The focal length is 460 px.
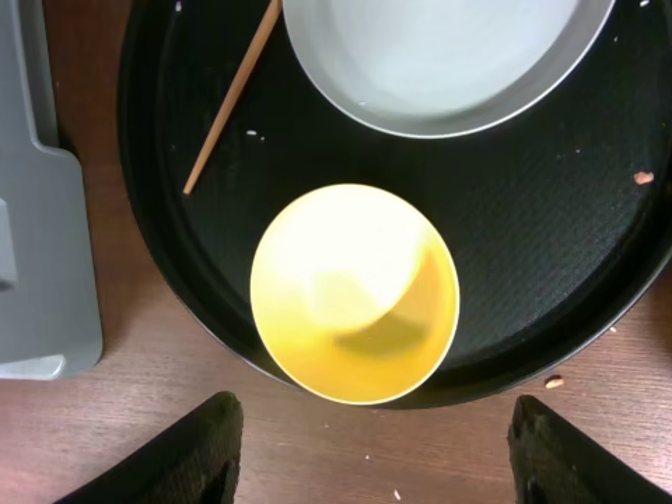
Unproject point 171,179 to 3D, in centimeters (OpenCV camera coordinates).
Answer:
(-12.0, -5.3, 34.3)

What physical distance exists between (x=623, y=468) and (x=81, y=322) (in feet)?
1.264

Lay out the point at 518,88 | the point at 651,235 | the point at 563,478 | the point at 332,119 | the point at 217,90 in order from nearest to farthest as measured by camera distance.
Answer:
the point at 563,478
the point at 651,235
the point at 518,88
the point at 332,119
the point at 217,90

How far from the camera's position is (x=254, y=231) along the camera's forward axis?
323 mm

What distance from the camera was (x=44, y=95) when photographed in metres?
0.361

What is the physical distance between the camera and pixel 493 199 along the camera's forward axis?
0.262 m

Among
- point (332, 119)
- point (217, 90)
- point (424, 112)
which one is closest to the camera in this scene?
point (424, 112)

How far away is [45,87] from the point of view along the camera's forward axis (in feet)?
1.196

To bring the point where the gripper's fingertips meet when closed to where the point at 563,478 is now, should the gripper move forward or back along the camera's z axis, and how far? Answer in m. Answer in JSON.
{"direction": "back", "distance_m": 0.028}

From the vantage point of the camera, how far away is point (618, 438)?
249mm

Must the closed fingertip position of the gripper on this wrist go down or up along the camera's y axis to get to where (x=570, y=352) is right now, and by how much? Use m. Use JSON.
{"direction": "down", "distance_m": 0.021}

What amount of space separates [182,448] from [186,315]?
296 mm

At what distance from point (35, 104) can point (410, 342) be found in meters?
0.322

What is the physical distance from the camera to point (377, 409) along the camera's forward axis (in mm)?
298

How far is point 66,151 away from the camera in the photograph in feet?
1.192

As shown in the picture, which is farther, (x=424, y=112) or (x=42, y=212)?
(x=42, y=212)

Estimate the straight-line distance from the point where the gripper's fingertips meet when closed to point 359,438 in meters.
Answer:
0.234

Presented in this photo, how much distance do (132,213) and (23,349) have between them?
0.117 meters

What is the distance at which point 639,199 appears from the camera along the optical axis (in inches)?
9.22

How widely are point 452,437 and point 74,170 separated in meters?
0.342

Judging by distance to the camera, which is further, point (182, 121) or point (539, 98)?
point (182, 121)

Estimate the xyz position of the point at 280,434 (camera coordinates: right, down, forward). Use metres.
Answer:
(-0.039, 0.132, 0.331)

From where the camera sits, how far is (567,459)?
0.213 feet

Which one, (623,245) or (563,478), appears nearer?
(563,478)

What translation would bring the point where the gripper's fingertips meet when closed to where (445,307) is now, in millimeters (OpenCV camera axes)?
(55, -3, 157)

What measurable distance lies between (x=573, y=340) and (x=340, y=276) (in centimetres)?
14.1

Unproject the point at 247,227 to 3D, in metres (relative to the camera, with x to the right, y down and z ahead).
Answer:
(-0.061, -0.017, 0.324)
